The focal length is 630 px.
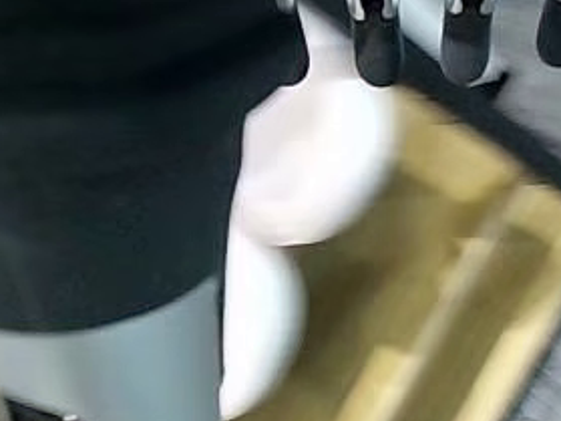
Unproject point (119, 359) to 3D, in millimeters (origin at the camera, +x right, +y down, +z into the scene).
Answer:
(-14, 13, 58)

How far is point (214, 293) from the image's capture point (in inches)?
2.47

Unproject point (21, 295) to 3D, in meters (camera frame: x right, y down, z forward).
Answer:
(-0.021, 0.007, 0.053)

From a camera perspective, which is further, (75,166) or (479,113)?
(479,113)

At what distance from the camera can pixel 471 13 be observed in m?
0.166

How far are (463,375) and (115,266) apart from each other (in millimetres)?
612

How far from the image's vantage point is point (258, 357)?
30.0cm

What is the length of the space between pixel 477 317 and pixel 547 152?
0.815 feet

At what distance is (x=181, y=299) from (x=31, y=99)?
2.2 cm

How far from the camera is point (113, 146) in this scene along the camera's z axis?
0.049 m

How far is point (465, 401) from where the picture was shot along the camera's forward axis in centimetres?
60.5

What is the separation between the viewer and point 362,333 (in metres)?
0.484

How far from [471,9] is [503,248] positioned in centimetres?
48.5

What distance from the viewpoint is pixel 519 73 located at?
30.32 inches

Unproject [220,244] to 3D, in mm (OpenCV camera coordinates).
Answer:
(-6, 3, 63)

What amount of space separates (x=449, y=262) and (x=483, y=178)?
67mm

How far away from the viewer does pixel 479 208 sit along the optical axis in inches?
17.52

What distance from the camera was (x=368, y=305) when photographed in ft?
1.595

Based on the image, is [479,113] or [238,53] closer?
[238,53]

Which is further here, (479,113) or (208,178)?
(479,113)

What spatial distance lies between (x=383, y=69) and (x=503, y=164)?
292 mm
